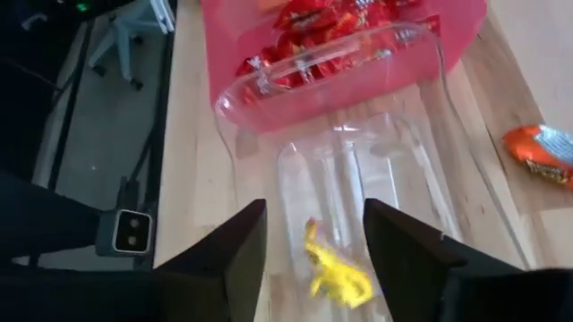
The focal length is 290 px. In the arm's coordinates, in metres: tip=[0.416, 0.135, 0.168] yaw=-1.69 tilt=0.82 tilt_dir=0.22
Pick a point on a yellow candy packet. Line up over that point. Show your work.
Yellow candy packet: at (336, 274)
Where the gripper would land: (369, 253)
Offset right in the picture ≈ -0.023 m
Offset up in the picture ≈ -0.018 m
Picture right, in the arm's axes = (cos(yaw), sin(yaw)) = (cos(-1.69), sin(-1.69)) = (-0.119, -0.993)
Picture up, in the arm's axes = (-sin(yaw), cos(yaw)) = (0.993, -0.119)
Move = offset right × picture right + offset up × picture up = -0.023 × (-0.119, -0.993) + (-0.018) × (0.993, -0.119) = (-0.015, 0.025) m
Goal = tip + move = (0.416, 0.135) + (-0.015, 0.025) = (0.401, 0.160) m
Length of the move = √((-0.015)² + 0.025²) = 0.029 m
Lined up before moving (within 0.02 m)? 0.029 ≥ 0.02, so no
